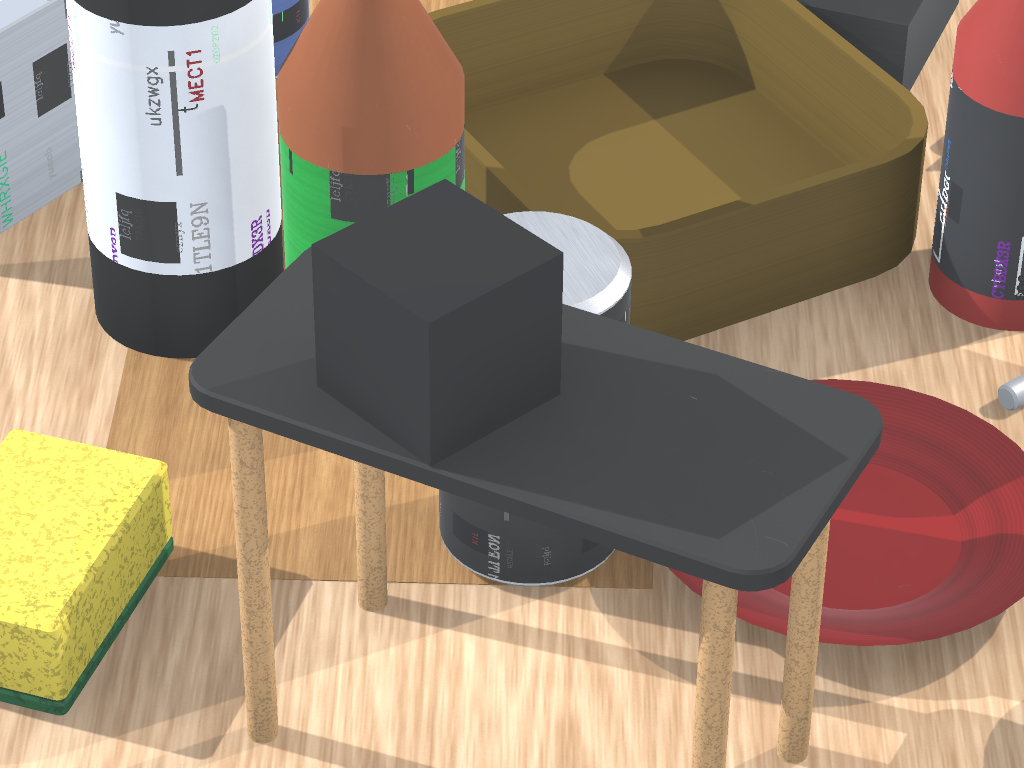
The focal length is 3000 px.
the bin at column 694, row 143 depth from viewpoint:
50.9in
depth reading for the sponge at column 72, row 560:
39.9in
camera depth of the block at column 438, row 320:
33.7in
